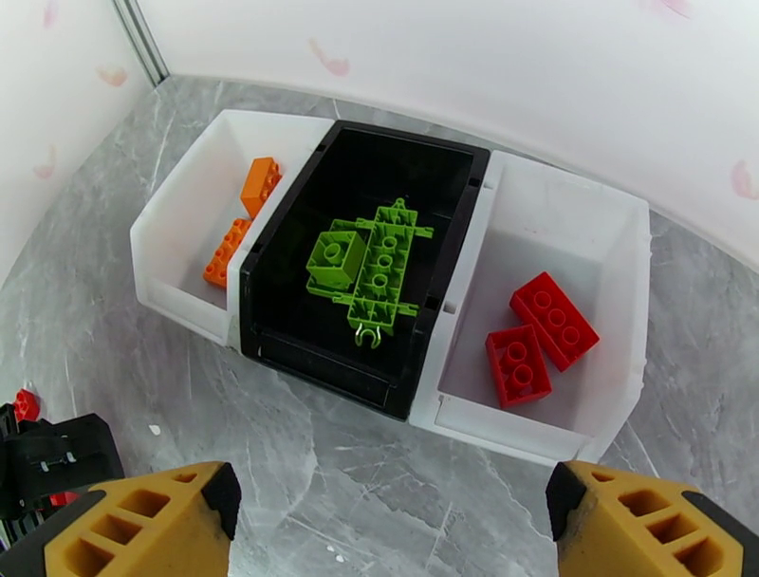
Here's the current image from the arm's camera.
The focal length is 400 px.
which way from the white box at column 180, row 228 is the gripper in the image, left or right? right
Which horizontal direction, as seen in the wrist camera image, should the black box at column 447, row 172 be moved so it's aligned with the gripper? left
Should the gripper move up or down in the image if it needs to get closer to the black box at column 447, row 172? up
